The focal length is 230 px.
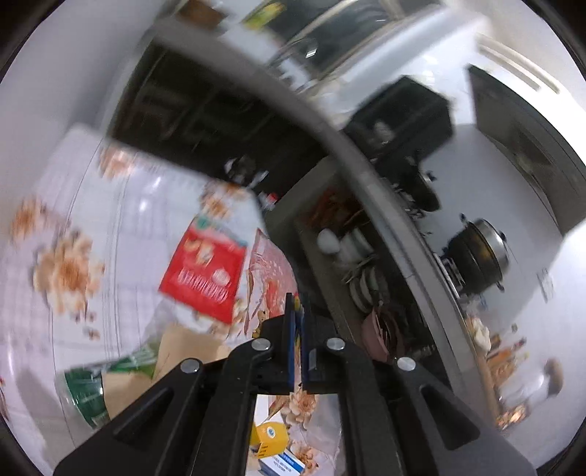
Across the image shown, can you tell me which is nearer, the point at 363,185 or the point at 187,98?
the point at 363,185

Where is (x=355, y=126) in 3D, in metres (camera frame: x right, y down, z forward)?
(0.385, -0.746, 1.212)

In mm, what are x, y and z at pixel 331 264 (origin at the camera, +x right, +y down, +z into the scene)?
(179, 82, 1033)

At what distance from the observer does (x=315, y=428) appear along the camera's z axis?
1.094 ft

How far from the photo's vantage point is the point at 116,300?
0.242m

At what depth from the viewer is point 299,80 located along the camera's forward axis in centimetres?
115.3

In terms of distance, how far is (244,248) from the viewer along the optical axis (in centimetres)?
50.2

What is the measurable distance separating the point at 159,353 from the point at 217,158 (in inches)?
48.30

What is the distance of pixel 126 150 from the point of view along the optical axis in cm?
38.8

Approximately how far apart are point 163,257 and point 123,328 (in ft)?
0.493

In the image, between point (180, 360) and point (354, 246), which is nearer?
point (180, 360)

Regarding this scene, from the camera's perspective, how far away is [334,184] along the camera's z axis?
3.396 ft

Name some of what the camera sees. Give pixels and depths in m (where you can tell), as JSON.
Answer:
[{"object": "red packet", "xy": [205, 271], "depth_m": 0.389}, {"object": "green-and-tan bag", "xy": [121, 381], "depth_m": 0.149}, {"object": "thin patterned wrapper", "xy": [269, 271]}]

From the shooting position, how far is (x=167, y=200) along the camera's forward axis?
42.2 centimetres

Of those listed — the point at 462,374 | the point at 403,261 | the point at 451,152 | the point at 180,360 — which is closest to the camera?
the point at 180,360

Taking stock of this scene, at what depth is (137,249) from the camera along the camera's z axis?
313 millimetres

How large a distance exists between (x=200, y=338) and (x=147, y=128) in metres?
1.342

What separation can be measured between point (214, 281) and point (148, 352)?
0.605 feet
